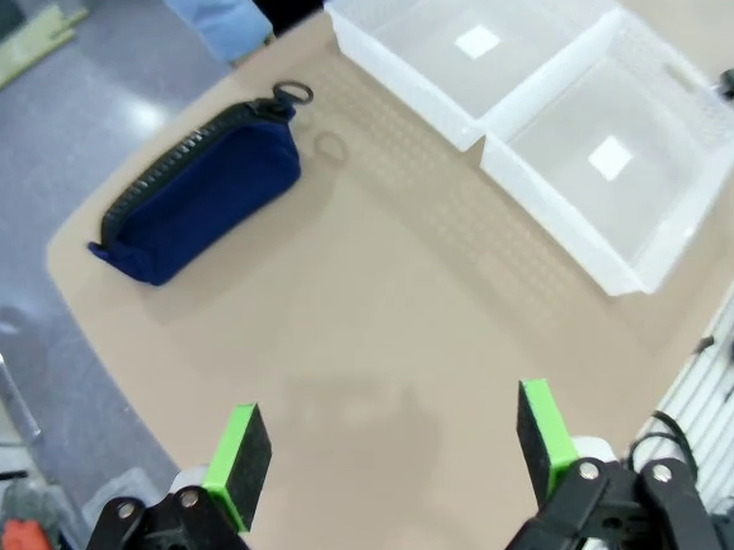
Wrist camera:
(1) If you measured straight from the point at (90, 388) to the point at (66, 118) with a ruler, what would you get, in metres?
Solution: It comes to 1.113 metres.
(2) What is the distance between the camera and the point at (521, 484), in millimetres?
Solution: Around 388 millimetres.
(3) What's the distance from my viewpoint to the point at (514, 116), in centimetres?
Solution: About 42.3 centimetres.
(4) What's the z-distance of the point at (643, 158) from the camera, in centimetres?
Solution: It's 46.2 centimetres away.
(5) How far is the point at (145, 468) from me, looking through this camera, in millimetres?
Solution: 1243 millimetres from the camera.
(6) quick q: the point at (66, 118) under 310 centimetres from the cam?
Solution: Yes.
